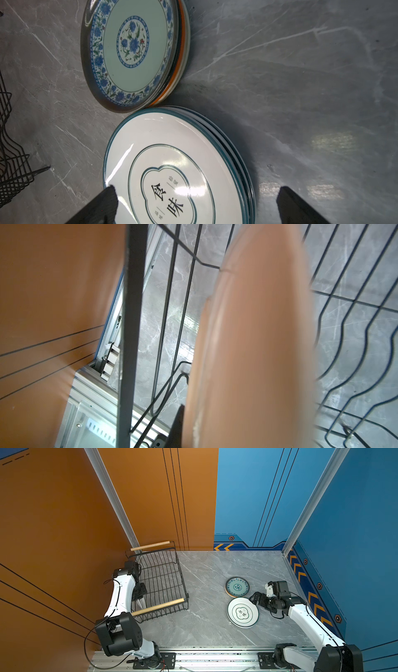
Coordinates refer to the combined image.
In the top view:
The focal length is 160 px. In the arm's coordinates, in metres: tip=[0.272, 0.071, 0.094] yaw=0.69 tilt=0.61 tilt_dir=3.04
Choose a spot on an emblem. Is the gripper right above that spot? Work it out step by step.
Emblem: pixel (174, 187)
Going straight down, the gripper lands at: (219, 166)
Gap right in the image ≈ -0.058 m
Gap up in the image ≈ -0.039 m
Image right, in the arm's axes = (cos(yaw), sin(yaw)) = (cos(0.69), sin(0.69)) = (0.771, 0.637)
Image up, in the arm's axes = (-sin(yaw), cos(yaw)) = (-0.637, 0.771)
Move = gap right × image right + gap up × image up = -0.058 × (0.771, 0.637) + (-0.039) × (-0.637, 0.771) = (-0.020, -0.067) m
Target = tip + move = (0.272, 0.071) + (-0.020, -0.067) = (0.252, 0.004) m
Distance to move = √((-0.020)² + (-0.067)²) = 0.070 m
Lined up (within 0.02 m)? 0.070 ≥ 0.02, so no
